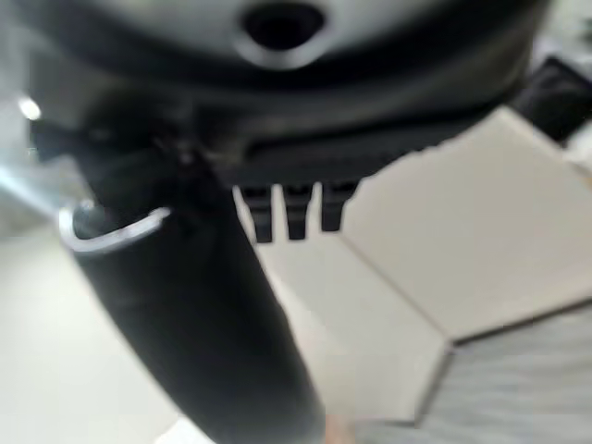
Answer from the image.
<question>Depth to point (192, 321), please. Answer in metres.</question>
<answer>It's 0.07 m away.</answer>
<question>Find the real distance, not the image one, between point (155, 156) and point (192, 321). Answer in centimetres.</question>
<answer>That's roughly 4 cm.</answer>
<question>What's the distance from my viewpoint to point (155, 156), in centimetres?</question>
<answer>It's about 6 cm away.</answer>
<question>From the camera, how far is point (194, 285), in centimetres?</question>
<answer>Its depth is about 7 cm.</answer>
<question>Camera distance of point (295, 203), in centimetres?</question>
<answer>Around 12 cm.</answer>
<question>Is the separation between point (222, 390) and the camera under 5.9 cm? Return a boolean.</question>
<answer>false</answer>
